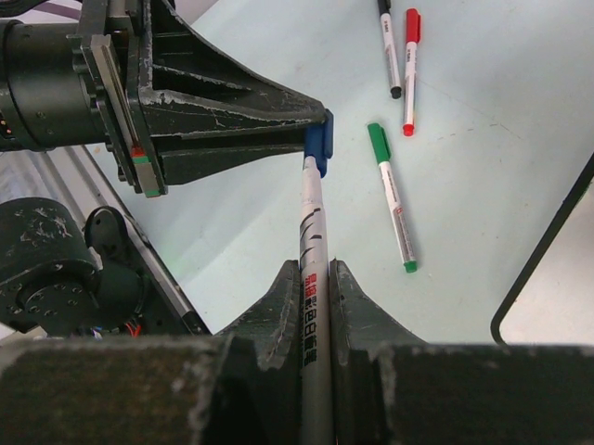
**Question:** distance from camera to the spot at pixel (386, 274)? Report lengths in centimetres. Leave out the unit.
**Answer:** 33

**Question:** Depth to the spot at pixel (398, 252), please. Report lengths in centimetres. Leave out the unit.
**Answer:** 33

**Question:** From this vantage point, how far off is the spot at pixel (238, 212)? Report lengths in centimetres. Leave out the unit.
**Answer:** 39

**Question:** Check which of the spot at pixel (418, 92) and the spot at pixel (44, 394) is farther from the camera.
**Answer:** spot at pixel (418, 92)

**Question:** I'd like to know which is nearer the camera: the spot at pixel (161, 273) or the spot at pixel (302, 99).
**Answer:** spot at pixel (302, 99)

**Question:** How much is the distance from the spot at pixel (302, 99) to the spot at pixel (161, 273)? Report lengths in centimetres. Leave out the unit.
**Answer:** 26

